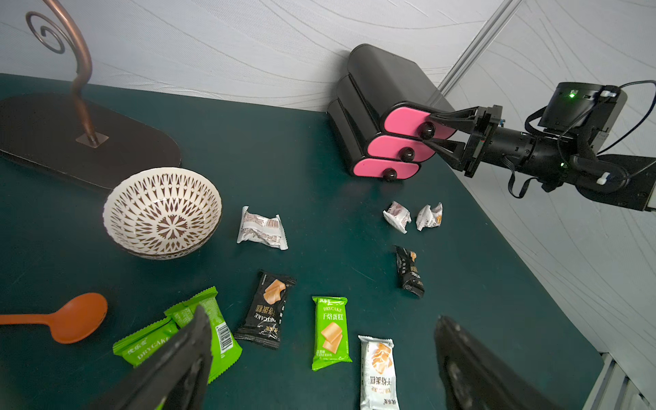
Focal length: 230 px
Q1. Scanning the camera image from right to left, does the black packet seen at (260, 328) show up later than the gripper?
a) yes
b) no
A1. a

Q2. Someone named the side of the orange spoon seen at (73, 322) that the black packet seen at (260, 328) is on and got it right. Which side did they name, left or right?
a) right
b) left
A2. a

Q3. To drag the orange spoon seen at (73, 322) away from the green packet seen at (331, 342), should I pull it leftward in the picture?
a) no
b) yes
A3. b

